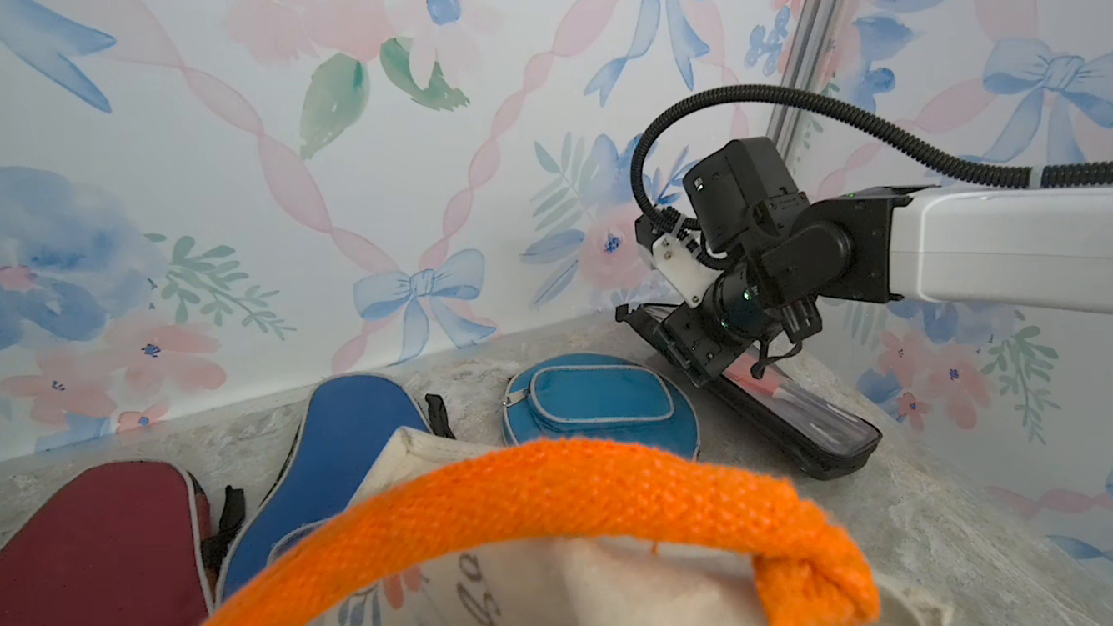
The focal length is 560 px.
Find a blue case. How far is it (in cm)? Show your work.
Location: (584, 394)
Opposite edges: (505, 395), (692, 410)
Size in pixels = √((692 − 505)² + (410 − 395)²) = 188 px
Real size ≈ 18.8 cm
Distance from the camera = focal length × real size ÷ size in pixels = 560 × 18.8 ÷ 188 = 56.0 cm
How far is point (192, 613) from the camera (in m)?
0.35
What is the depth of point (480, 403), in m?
0.58
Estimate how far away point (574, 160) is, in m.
0.64
